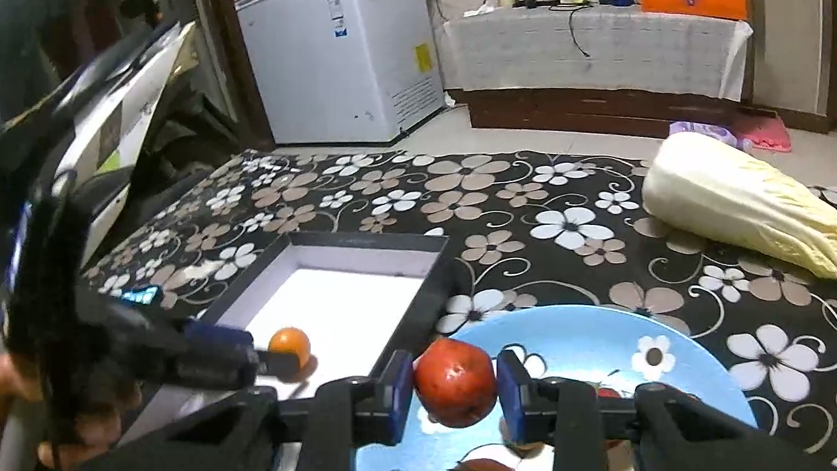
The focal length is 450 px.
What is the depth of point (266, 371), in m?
0.267
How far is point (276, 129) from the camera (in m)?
2.248
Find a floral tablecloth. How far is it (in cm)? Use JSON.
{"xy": [542, 219], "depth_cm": 42.7}
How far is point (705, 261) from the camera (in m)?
0.333
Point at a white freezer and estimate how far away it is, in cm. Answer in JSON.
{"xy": [343, 56], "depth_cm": 178.7}
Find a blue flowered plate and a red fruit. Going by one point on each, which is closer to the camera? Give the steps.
Blue flowered plate: at (674, 357), depth: about 23.4 cm
Red fruit: at (455, 383), depth: about 13.1 cm
Depths: 13.1 < 23.4
Closer: red fruit
